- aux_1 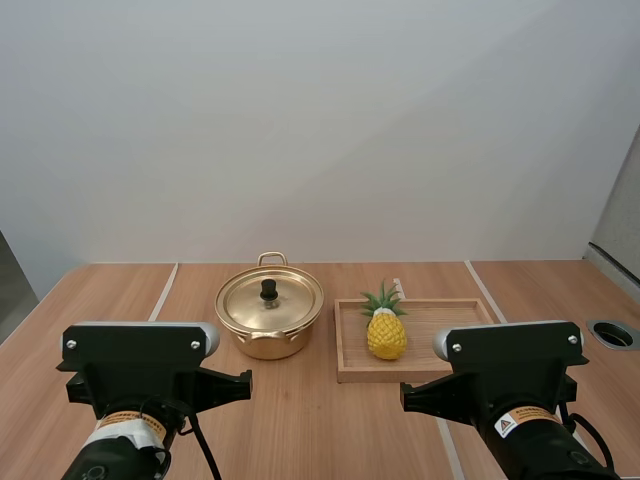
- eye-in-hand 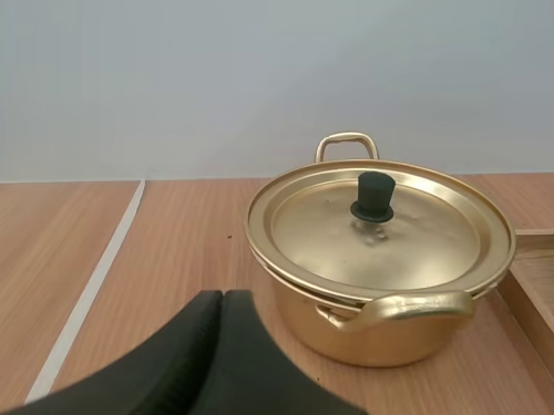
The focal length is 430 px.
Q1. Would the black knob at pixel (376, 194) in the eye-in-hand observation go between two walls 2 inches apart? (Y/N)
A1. Y

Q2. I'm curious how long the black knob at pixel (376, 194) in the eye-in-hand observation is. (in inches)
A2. Physically, the black knob at pixel (376, 194) in the eye-in-hand observation is about 1.3 inches in length.

